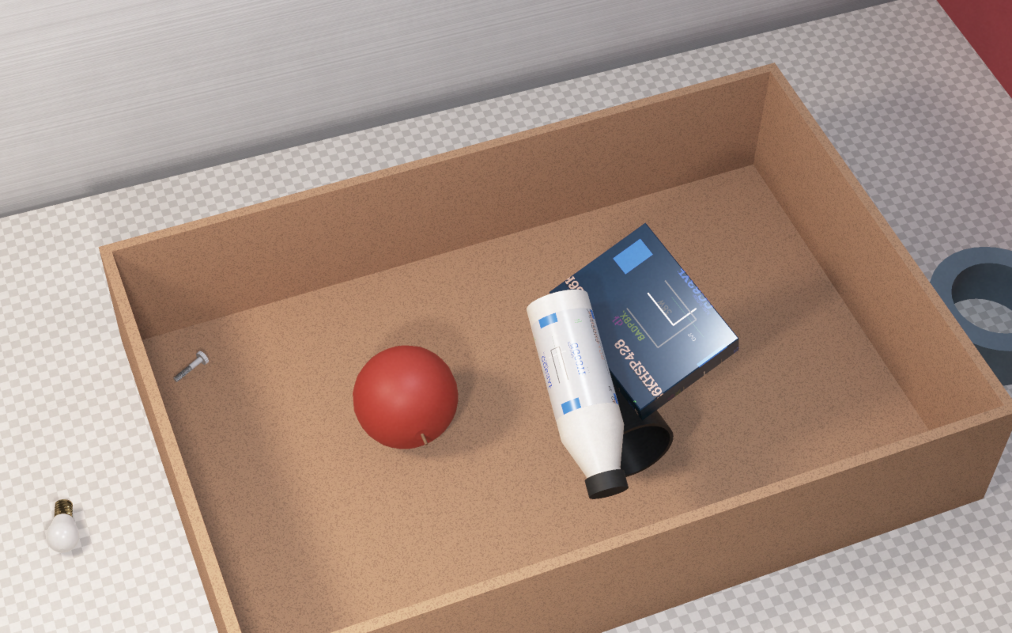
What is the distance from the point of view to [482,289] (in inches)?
60.24

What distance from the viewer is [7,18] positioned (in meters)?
1.43

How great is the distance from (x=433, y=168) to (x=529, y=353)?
6.85 inches

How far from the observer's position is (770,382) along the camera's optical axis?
58.01 inches

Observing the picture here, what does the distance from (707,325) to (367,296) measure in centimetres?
32.6

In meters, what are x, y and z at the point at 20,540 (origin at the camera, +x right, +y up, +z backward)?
(-0.376, -0.174, -1.368)

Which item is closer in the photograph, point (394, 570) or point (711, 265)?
point (394, 570)

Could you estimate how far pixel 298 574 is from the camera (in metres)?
1.35

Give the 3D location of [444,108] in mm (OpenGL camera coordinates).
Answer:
(-59, 198, -1690)

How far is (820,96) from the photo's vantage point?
1.69m

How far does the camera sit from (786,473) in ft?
4.65

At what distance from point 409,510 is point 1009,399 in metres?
0.47

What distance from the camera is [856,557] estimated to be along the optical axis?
137.3cm

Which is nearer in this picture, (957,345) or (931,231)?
(957,345)

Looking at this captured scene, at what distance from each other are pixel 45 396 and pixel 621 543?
0.52 metres

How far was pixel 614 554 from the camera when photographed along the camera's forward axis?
1.24 metres

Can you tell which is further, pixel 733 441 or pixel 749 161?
pixel 749 161

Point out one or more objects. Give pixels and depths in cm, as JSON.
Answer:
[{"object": "bolt", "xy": [192, 365], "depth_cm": 146.3}, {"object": "bottle", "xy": [580, 388], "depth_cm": 129.6}]
